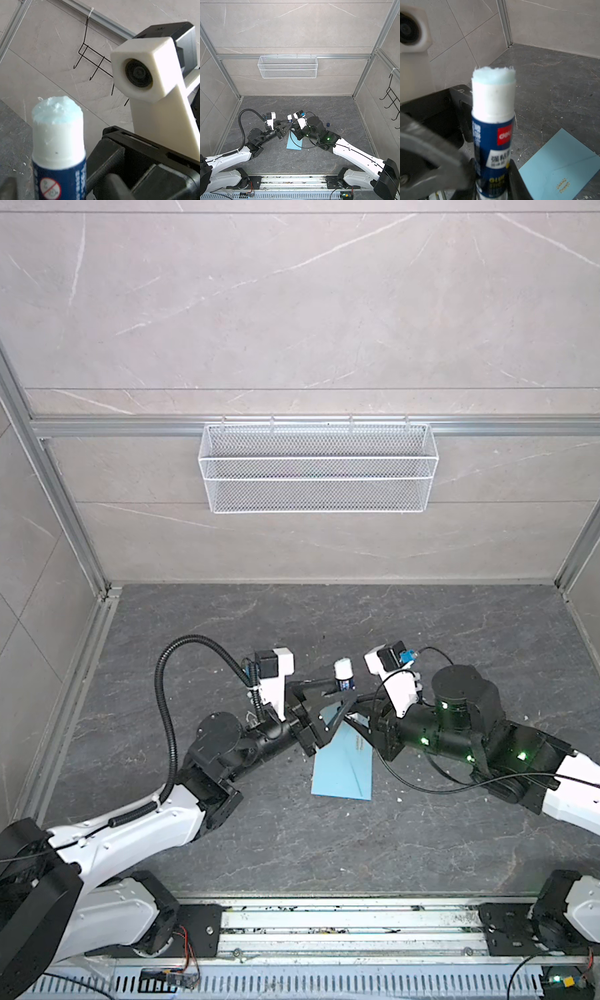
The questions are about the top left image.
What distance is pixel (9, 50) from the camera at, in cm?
76.4 centimetres.

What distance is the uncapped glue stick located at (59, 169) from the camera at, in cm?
7.6 centimetres.

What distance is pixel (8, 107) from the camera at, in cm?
71.9 centimetres.

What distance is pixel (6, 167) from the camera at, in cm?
47.2 centimetres.

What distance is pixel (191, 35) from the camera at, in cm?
12.2 centimetres.

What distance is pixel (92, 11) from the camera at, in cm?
66.9 centimetres.

